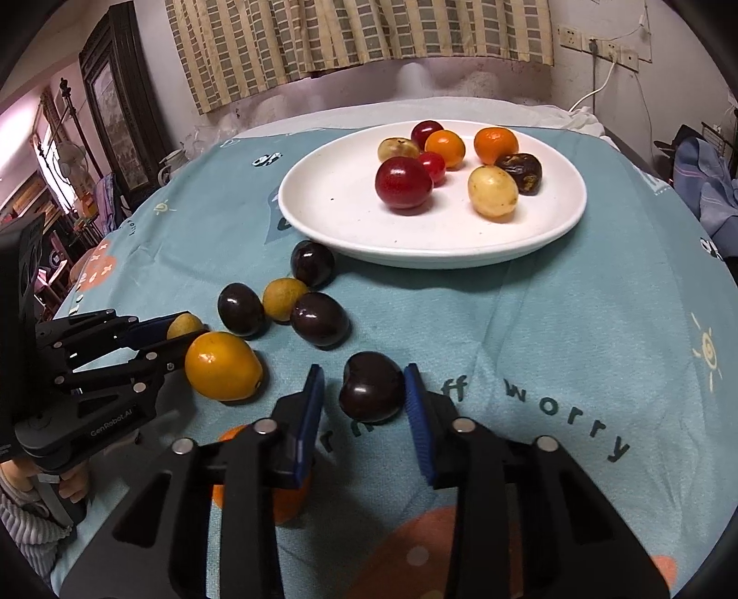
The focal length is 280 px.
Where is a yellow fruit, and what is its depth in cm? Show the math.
Pixel: (282, 294)
Edge pixels: (269, 316), (294, 279)
Size in the image = sqrt((294 - 269)^2 + (316 - 279)^2) = 45 px
True size: about 2.6 cm
Depth = focal length * true size / size in the image = 280 * 2.6 / 45 = 16.2 cm
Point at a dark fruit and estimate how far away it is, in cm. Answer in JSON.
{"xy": [372, 391], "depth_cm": 10.9}
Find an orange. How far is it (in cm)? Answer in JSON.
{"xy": [493, 142], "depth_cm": 21.5}
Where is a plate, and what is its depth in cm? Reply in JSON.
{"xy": [329, 198], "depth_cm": 24.1}
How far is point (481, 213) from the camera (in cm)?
18.4
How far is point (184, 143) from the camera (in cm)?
120.1
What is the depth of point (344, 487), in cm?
9.8
